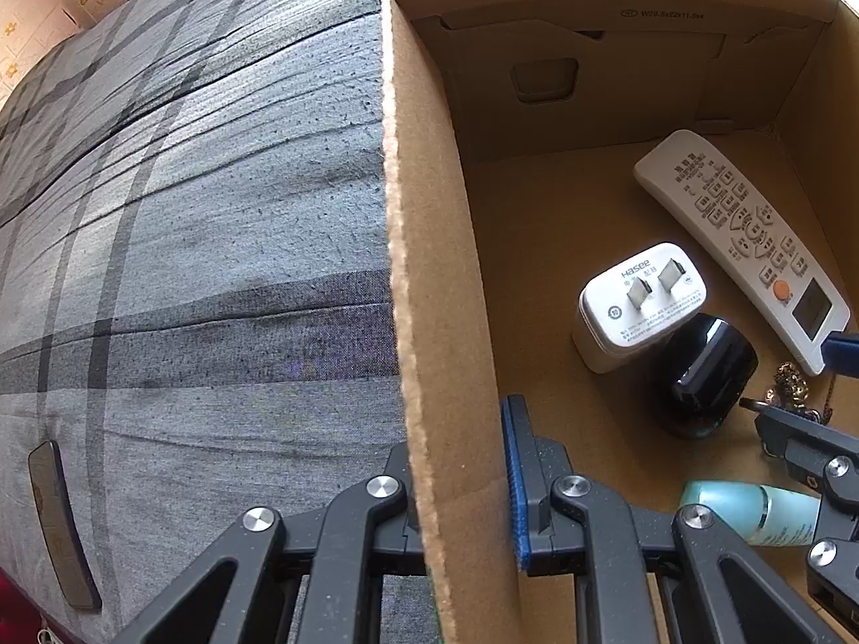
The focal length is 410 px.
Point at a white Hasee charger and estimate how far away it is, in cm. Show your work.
Position in the image: (639, 301)
Edges: (611, 267), (657, 343)
Apparent span = sqrt((657 - 611)^2 + (343 - 267)^2) = 89 px
Real span: about 2.9 cm
Depth = focal length * real span / apparent span = 410 * 2.9 / 89 = 13.4 cm
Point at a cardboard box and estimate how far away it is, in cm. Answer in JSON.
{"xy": [537, 72], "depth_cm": 15.5}
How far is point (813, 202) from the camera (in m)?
0.17
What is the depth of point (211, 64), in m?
0.30
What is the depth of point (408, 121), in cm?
8.9
